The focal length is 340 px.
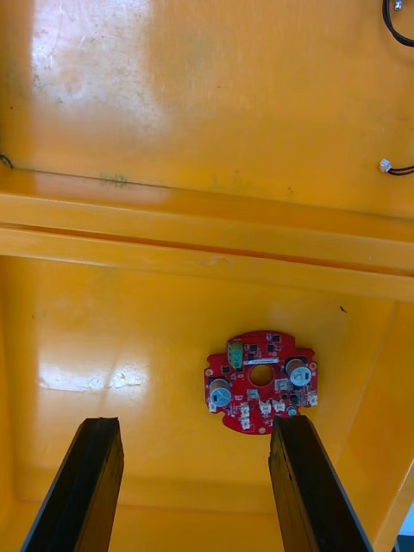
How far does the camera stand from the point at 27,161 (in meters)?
0.221

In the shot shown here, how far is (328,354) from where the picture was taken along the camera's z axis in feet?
0.916

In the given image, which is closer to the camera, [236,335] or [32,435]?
[236,335]

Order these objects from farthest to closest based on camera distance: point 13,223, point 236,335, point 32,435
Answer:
point 32,435
point 236,335
point 13,223

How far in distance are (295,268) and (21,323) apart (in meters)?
0.209

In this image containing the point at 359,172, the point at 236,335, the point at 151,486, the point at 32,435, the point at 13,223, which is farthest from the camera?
the point at 151,486

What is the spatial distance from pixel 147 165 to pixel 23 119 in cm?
8.3

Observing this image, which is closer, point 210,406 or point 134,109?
point 134,109

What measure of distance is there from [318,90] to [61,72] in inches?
6.28

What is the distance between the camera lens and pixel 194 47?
0.202m

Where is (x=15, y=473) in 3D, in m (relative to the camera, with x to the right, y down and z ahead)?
(-0.172, 0.194, 0.314)

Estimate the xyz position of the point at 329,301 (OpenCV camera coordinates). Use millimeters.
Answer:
(101, 26, 263)

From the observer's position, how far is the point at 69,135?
217 mm

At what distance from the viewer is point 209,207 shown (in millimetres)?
201

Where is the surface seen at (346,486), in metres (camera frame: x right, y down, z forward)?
(0.136, 0.202, 0.309)

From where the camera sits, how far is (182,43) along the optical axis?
0.660ft

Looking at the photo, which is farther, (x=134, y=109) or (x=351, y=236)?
(x=134, y=109)

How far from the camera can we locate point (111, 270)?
247 mm

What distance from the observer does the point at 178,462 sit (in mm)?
314

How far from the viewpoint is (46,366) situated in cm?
27.4

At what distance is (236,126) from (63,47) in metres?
0.114

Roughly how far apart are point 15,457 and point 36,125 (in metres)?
0.289

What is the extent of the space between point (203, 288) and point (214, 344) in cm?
5.0
